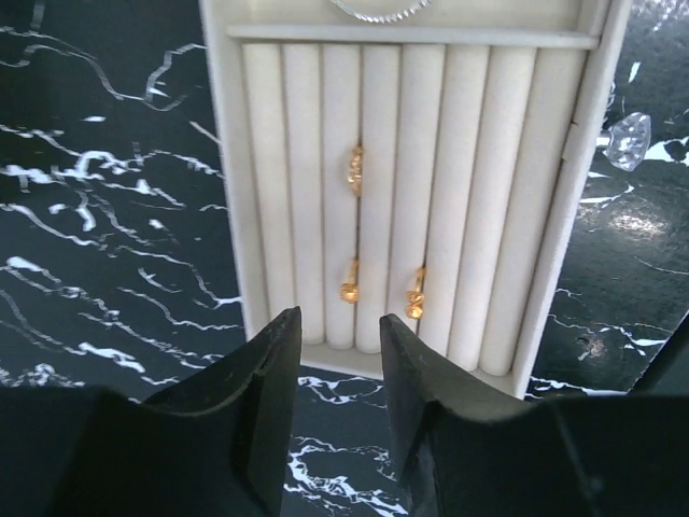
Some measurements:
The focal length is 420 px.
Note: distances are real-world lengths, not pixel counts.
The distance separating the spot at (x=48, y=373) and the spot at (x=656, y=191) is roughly 41.1 centimeters.
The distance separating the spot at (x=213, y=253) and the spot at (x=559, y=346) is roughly 18.3 centimeters.
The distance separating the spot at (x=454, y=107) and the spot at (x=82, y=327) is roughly 28.4 centimeters.
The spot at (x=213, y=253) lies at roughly 23.0 centimeters from the camera.
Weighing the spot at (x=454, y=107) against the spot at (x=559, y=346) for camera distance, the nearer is the spot at (x=454, y=107).
